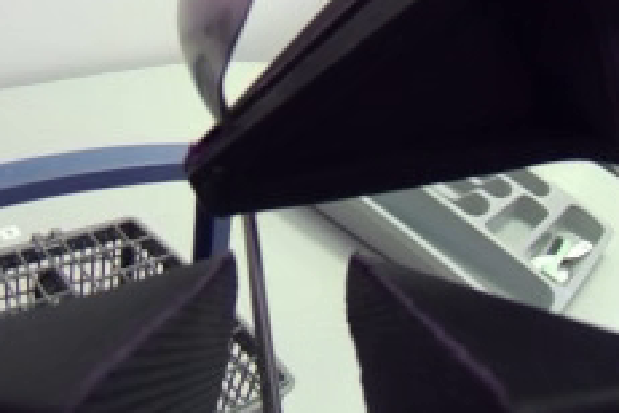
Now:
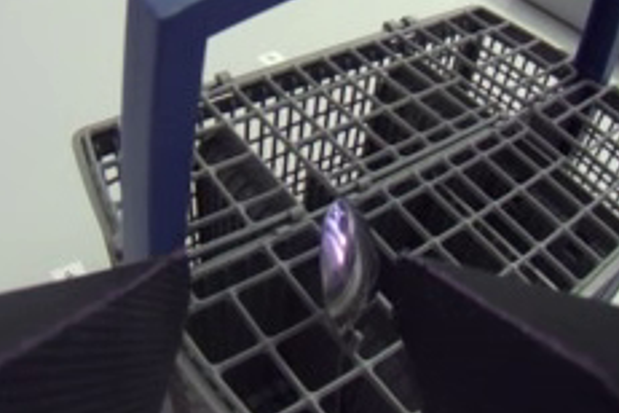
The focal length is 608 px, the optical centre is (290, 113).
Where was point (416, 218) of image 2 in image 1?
out of view
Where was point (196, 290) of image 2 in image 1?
out of view
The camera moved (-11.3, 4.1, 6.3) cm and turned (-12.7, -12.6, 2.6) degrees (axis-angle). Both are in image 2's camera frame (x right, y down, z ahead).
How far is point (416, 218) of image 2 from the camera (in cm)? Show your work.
In image 1: out of view, so can't triangulate
Depth ~ 19.3 cm
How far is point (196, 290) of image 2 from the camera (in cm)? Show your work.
In image 1: out of view, so can't triangulate
Depth ~ 16.4 cm
